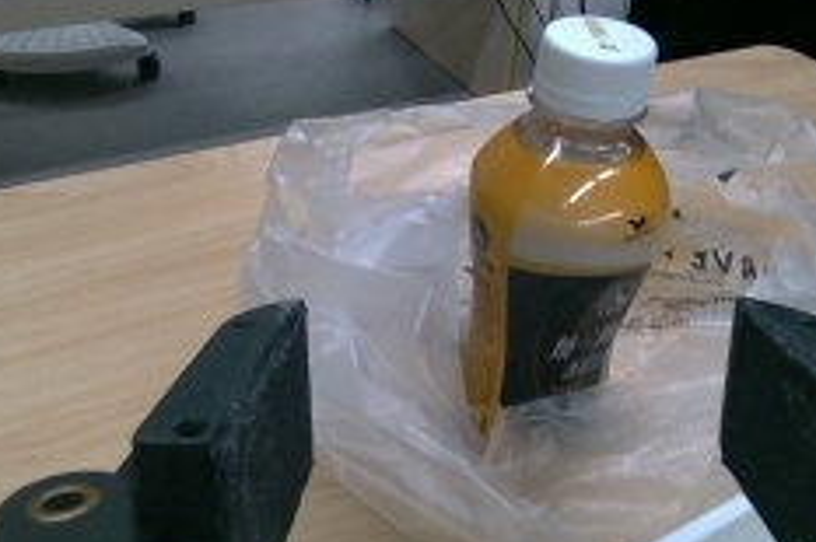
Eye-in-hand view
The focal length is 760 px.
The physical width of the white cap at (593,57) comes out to 2.9 centimeters.
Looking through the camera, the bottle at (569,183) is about 19.7 centimeters away.
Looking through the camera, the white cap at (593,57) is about 18.3 centimeters away.
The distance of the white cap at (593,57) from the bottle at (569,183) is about 3.2 centimeters.
